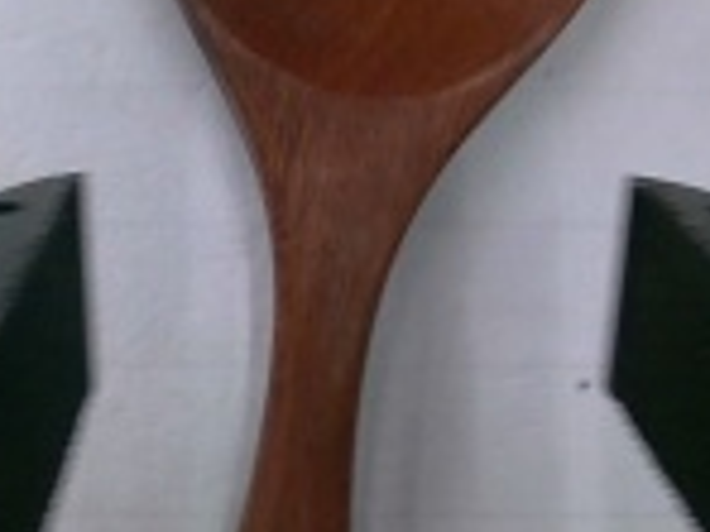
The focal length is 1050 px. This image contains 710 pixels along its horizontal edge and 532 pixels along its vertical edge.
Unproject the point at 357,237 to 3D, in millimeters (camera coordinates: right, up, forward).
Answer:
(0, 4, 133)

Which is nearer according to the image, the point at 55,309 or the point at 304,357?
the point at 55,309

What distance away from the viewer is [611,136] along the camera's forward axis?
0.502ft

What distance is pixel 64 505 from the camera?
0.459ft

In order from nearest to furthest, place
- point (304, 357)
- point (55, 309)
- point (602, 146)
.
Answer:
point (55, 309), point (304, 357), point (602, 146)

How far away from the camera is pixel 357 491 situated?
0.144 meters

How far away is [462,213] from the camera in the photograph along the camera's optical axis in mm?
150

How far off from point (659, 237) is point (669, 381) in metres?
0.013

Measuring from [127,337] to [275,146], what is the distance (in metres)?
0.035

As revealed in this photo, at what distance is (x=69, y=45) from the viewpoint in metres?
0.146

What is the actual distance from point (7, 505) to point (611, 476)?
92 millimetres

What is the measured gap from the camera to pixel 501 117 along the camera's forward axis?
0.152 metres

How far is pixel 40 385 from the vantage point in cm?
8.8

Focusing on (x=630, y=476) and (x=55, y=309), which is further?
(x=630, y=476)

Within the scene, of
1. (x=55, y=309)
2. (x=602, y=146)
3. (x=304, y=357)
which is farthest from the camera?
(x=602, y=146)

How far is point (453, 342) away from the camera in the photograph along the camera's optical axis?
5.81 inches

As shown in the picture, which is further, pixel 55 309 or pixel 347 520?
pixel 347 520

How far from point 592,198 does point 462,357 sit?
2.9 centimetres

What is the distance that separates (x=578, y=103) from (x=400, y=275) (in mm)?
36

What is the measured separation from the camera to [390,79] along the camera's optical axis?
5.31 inches

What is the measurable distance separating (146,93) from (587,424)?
77 millimetres

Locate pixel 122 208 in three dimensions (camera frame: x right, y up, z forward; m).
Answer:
(-0.033, 0.008, 0.145)

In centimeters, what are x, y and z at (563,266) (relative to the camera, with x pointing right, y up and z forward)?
(2.9, 0.0, 15.0)
